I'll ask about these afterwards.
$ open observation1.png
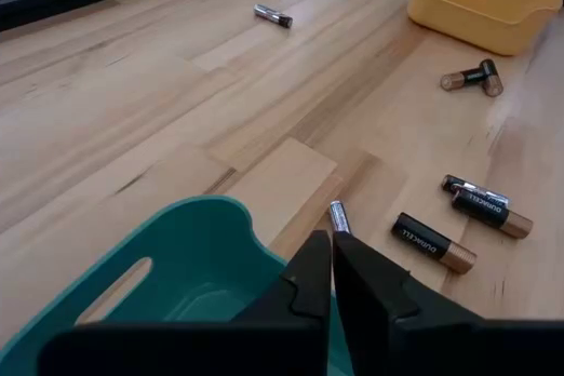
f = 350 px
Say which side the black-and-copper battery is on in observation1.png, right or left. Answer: right
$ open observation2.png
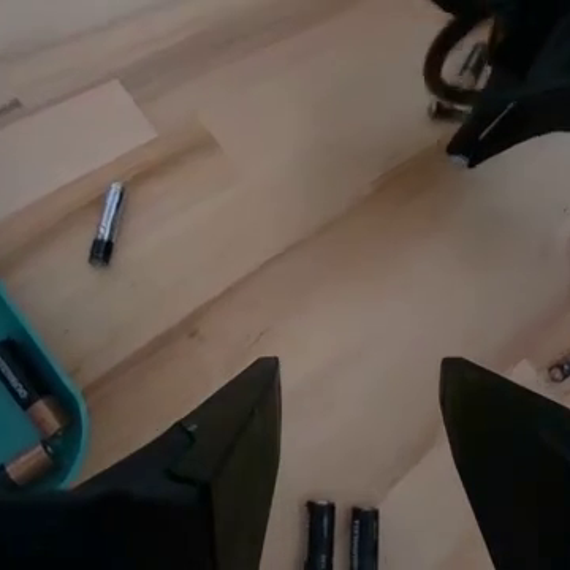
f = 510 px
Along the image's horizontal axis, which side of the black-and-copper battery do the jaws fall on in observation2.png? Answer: right
